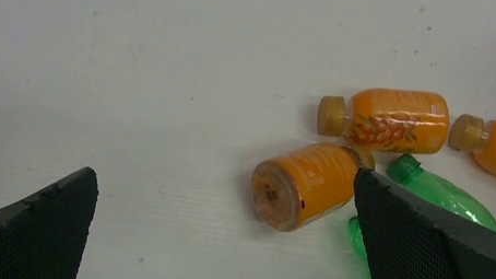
**Work out how far the green bottle at pixel [429, 187] is from the camera's viewpoint. A rough figure will do.**
about 17 in

**Would the orange bottle at pixel [306, 183] remain out ahead of the end effector after it moves 3 in forward? True or false?**
true

**How much left-right adjustment before the fingers are lined up with the orange bottle at pixel [306, 183]? A rough figure will do.**
right by 2 in

**What lateral correction lines the TCP up with the green bottle at pixel [429, 187]? A rough figure will do.**
right by 8 in

